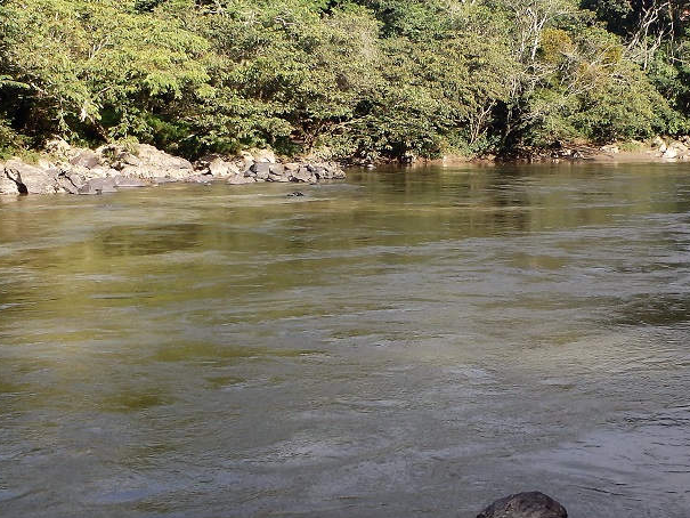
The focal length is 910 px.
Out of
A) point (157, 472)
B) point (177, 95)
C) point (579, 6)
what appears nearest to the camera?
point (157, 472)

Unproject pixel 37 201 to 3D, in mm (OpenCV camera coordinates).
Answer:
(-7437, -1451, 23101)

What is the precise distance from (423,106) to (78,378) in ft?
99.5

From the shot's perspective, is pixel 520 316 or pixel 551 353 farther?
pixel 520 316

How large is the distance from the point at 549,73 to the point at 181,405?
118ft

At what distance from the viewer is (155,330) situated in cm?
949

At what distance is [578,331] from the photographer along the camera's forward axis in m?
9.05

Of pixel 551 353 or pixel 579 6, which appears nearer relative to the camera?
pixel 551 353

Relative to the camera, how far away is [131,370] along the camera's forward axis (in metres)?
8.01

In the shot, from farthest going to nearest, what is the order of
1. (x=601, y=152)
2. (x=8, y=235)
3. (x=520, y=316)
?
(x=601, y=152), (x=8, y=235), (x=520, y=316)

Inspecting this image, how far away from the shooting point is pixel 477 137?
41026mm

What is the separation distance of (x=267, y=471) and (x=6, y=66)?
22.8 metres

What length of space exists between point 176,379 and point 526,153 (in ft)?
120

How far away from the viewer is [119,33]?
2934 centimetres

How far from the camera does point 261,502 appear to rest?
523 cm

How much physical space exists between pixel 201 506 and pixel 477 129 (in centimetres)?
3695

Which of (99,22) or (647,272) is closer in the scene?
(647,272)

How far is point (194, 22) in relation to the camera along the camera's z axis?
33.5 metres

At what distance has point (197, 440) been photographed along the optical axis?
6.23 meters

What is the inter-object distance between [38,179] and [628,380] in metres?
21.2

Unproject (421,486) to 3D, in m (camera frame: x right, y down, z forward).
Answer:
(0.45, 1.30, 5.34)

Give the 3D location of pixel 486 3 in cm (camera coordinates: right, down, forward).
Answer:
(735, -1326, 4612)

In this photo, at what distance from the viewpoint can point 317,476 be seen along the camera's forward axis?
18.3ft
